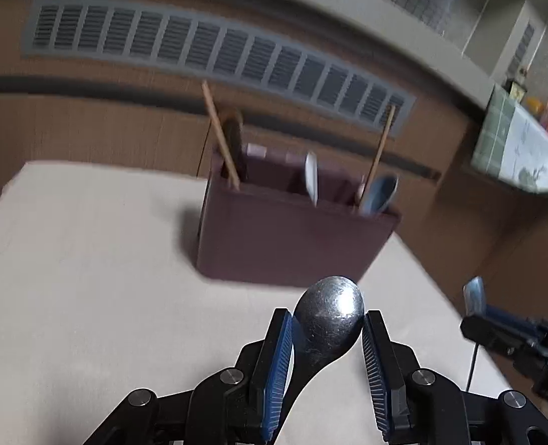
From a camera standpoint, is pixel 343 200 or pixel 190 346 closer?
pixel 190 346

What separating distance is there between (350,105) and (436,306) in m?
0.316

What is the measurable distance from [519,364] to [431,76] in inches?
18.15

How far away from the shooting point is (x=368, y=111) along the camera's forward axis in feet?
1.440

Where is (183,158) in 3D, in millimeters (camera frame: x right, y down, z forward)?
(-130, -90, 419)

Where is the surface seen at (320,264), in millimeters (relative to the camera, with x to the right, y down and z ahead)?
(45, 41, 301)

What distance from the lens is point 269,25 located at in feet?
1.105

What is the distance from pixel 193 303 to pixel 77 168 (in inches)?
10.61

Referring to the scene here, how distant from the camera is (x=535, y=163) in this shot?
536mm

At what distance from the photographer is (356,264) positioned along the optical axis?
12.25 inches

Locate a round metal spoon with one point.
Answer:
(331, 311)

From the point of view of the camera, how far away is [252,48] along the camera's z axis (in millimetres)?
351

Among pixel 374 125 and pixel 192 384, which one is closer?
pixel 192 384

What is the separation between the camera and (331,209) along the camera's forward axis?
0.857ft

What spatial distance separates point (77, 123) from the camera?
343mm

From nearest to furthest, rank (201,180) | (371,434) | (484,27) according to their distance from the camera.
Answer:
(371,434)
(201,180)
(484,27)

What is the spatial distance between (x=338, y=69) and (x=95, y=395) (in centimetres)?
45.5

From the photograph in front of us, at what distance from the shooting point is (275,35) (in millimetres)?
347
